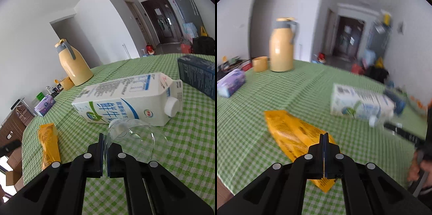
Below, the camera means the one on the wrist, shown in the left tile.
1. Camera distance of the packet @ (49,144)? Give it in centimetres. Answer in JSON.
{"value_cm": 21.3}
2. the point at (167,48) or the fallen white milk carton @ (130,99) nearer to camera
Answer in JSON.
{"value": "fallen white milk carton @ (130,99)"}
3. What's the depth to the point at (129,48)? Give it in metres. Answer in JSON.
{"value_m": 2.436}
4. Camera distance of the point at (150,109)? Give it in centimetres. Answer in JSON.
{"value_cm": 14.7}
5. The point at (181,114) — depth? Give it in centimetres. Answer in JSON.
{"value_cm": 15.6}
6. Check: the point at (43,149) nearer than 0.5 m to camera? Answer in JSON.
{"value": true}
